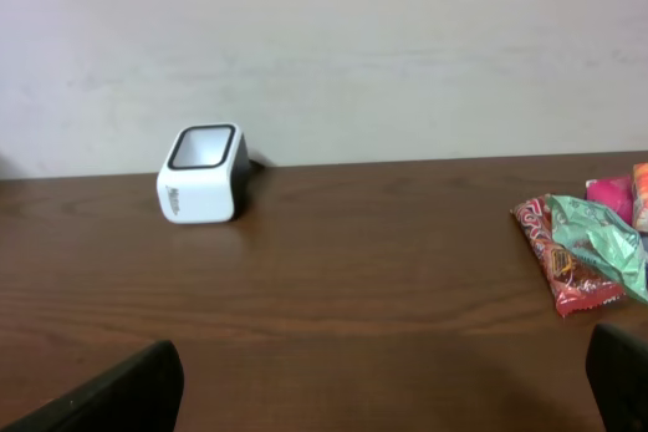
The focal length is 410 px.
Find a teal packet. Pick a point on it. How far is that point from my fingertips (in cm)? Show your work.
Where the fingertips would meet: pixel (373, 370), depth ~ 9.5 cm
Teal packet: pixel (592, 232), depth ~ 34.7 cm
Ahead = object depth - fingertip depth = 34.7 - 9.5 = 25.2 cm
Right of the fingertips ~ 18.9 cm
Down from the fingertips ~ -2.6 cm
Total distance = sqrt(ahead**2 + right**2 + down**2) = sqrt(25.2**2 + 18.9**2 + (-2.6)**2) = 31.6 cm
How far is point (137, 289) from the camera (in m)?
0.388
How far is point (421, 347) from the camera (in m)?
0.308
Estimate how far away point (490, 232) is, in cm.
43.8
